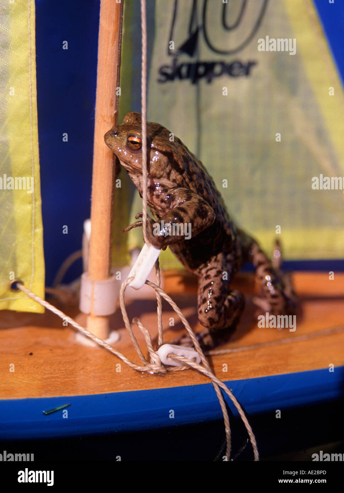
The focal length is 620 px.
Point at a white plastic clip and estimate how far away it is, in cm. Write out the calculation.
Position in the image: (178, 352)
Opposite edges: (156, 352), (199, 356)
Apparent size = √((199 − 156)² + (356 − 352)²) = 43 px
Actual size ≈ 1.6 cm
Depth = focal length × actual size ÷ apparent size = 620 × 1.6 ÷ 43 = 23.1 cm
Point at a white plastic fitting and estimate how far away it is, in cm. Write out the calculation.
Position in the image: (143, 265)
Opposite edges: (132, 287), (153, 246)
Apparent size = √((153 − 132)² + (287 − 246)²) = 46 px
Actual size ≈ 1.6 cm
Depth = focal length × actual size ÷ apparent size = 620 × 1.6 ÷ 46 = 21.6 cm
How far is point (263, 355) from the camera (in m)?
0.257
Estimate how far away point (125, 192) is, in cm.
28.0
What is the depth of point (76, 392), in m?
0.226
